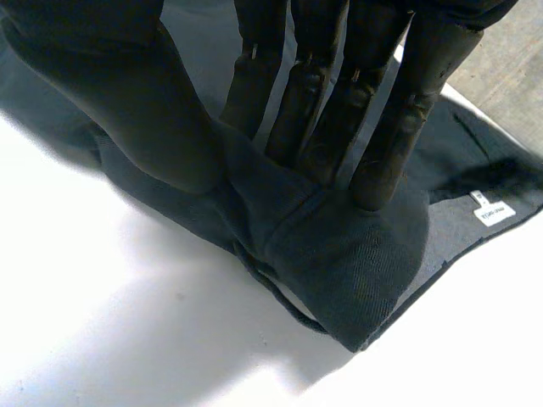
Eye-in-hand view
The camera's distance to pixel x=525, y=122 comes out to twenty-five inches.
The camera's distance to pixel x=461, y=85 comes out to twenty-seven inches.
In camera coordinates, pixel x=462, y=64 has a depth of twenty-seven inches.
Seen from the camera, pixel x=517, y=88 lies at a depth of twenty-five inches.
